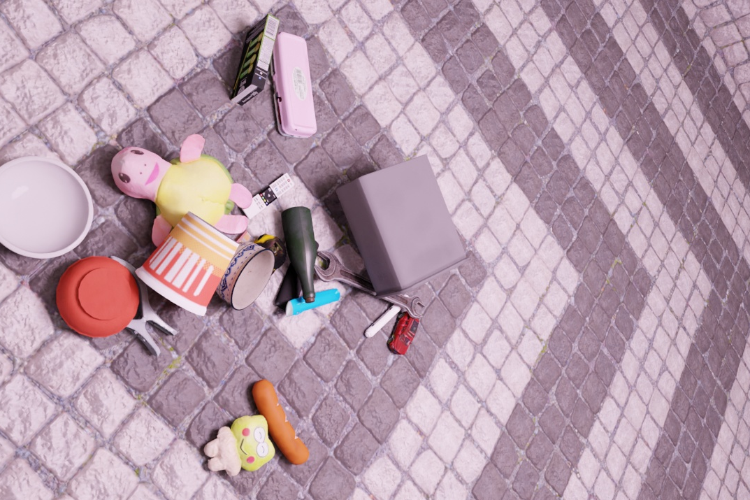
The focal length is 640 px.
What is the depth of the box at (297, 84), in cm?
123.2
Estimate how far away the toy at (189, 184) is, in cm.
104.1
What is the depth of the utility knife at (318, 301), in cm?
117.9
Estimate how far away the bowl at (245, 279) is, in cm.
107.0
